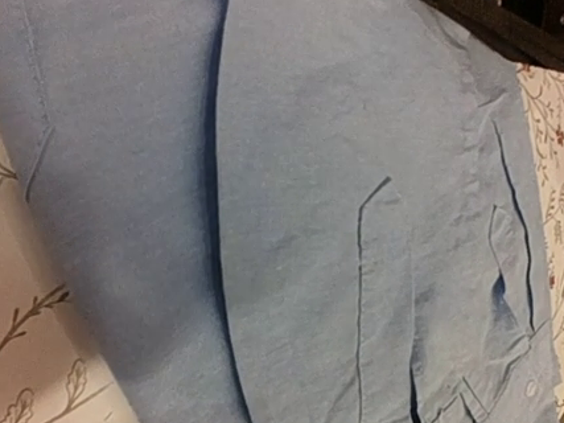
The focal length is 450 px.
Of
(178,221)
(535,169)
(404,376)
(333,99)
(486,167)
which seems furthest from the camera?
(535,169)

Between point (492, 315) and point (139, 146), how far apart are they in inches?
8.04

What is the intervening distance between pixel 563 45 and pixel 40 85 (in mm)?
201

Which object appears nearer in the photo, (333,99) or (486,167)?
(333,99)

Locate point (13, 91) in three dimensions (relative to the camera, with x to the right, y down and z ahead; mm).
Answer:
(-71, -32, 103)

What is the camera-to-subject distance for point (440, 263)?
20.1 centimetres

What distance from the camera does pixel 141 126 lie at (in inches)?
4.82

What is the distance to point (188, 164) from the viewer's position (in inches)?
5.16

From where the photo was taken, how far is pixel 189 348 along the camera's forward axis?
131 mm

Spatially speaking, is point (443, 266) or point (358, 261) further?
point (443, 266)

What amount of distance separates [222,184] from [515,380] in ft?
0.74

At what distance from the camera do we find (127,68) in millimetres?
120

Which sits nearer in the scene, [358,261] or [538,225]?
[358,261]

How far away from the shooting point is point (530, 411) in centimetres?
25.6

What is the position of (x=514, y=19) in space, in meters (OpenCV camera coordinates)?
(0.099, -0.086, 0.167)

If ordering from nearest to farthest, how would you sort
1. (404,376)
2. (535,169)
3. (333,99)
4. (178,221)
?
(178,221) < (333,99) < (404,376) < (535,169)

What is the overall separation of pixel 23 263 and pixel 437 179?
172mm

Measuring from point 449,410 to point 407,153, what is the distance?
5.20 inches

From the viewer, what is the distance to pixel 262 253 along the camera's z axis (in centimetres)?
14.5

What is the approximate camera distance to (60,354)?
11.0 centimetres

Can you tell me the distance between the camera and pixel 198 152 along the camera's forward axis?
13.3cm

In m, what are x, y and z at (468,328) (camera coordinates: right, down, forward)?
(0.096, 0.060, 0.214)
